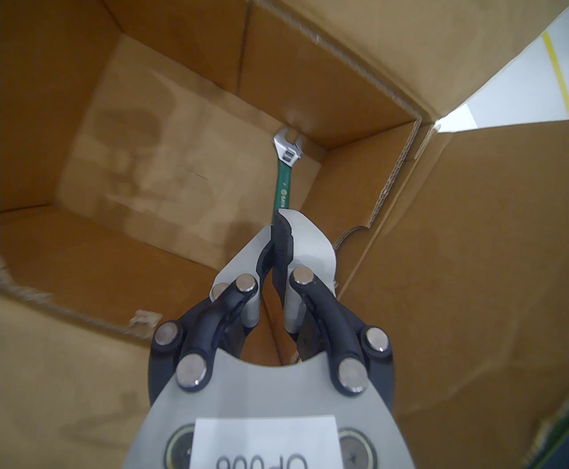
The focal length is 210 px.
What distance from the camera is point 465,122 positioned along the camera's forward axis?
0.335 m

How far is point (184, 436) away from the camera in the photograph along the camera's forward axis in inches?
1.79

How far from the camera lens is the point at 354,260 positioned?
16.7cm

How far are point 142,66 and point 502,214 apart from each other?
360mm

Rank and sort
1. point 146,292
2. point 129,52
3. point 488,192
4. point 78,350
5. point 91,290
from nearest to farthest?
point 488,192, point 78,350, point 91,290, point 146,292, point 129,52

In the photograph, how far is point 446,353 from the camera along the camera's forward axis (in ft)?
0.322

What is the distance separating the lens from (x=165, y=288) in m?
0.207

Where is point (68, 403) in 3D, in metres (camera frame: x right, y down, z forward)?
(-0.142, 0.122, 0.129)

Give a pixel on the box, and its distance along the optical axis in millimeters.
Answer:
(132, 146), 257 millimeters

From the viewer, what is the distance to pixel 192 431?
4.6 cm

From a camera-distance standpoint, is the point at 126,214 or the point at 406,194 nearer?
the point at 406,194

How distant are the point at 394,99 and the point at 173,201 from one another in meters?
0.264

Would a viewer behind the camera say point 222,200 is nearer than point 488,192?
No

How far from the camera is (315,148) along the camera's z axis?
296 millimetres

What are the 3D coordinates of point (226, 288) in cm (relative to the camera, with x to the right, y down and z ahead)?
(-2.0, 2.5, 8.5)

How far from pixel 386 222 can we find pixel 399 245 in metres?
0.022

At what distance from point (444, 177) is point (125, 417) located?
0.277 m

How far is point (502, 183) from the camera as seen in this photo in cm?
10.1

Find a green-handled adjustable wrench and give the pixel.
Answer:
[284, 172]
